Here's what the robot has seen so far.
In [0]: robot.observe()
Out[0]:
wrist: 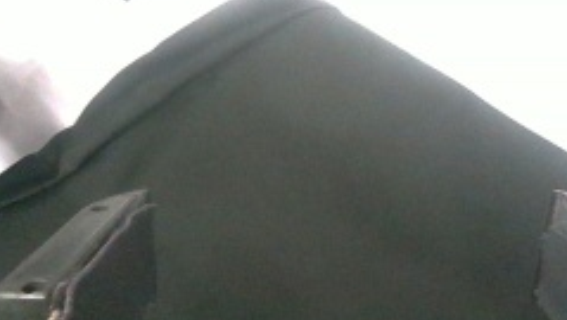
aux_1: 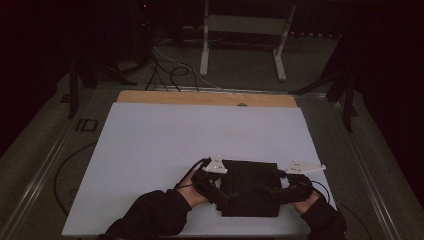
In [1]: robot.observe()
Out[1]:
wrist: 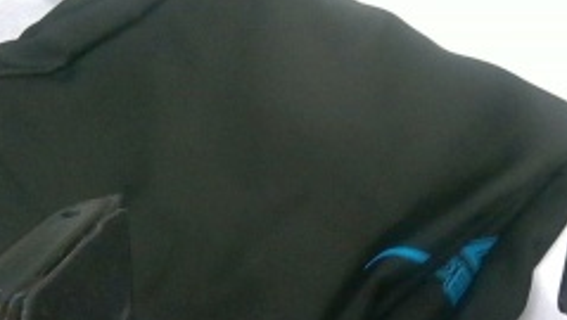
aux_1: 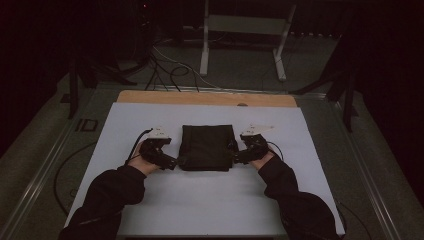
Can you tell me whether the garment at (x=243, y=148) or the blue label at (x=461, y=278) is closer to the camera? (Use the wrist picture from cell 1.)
The blue label
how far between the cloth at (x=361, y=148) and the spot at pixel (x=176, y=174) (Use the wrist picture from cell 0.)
70 mm
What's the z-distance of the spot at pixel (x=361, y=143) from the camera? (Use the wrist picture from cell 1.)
192 mm
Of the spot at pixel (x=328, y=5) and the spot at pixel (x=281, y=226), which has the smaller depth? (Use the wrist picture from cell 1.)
The spot at pixel (x=281, y=226)
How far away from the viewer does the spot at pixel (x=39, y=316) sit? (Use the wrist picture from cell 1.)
63 mm
